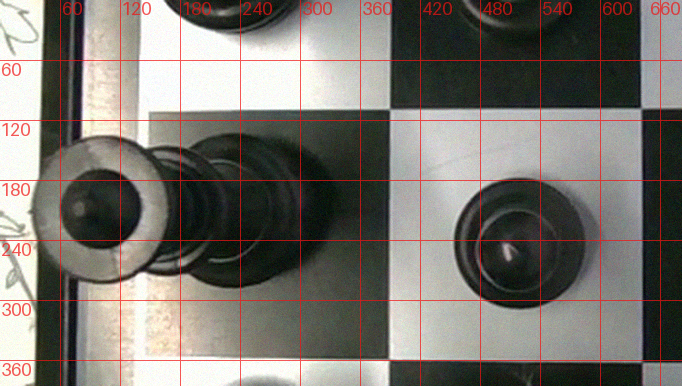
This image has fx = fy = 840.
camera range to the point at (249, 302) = 11.2 cm
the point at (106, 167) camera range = 7.5 cm
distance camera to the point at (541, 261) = 9.5 cm
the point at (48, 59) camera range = 11.9 cm
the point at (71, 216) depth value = 7.5 cm
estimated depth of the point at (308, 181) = 10.7 cm
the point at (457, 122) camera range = 10.6 cm
